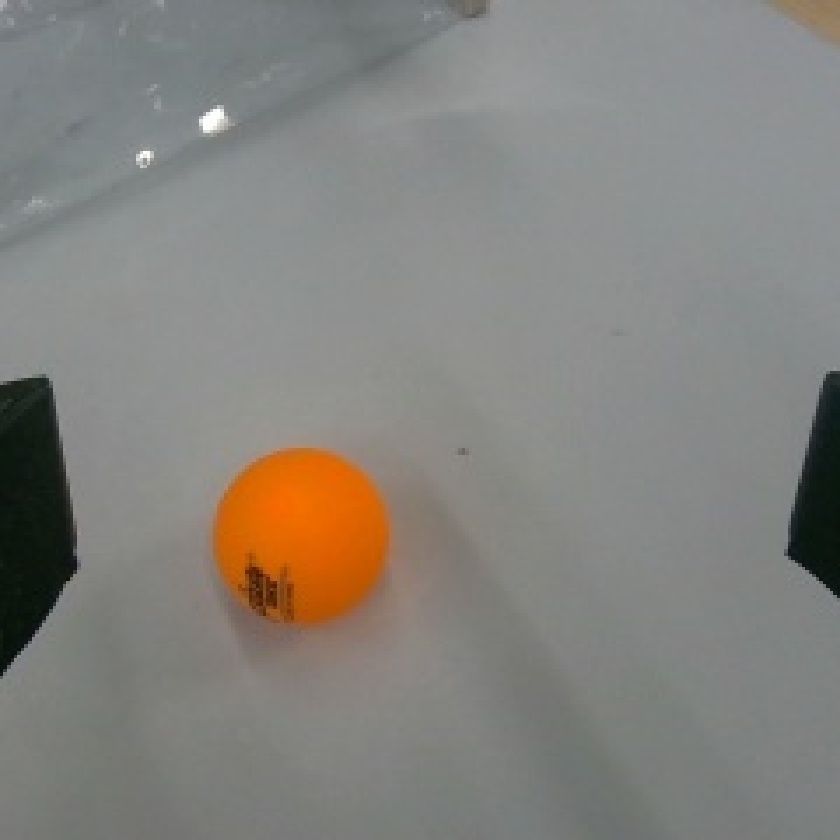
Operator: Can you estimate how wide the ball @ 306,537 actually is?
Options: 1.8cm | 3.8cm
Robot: 3.8cm
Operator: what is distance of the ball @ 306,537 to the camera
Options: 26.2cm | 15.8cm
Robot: 15.8cm
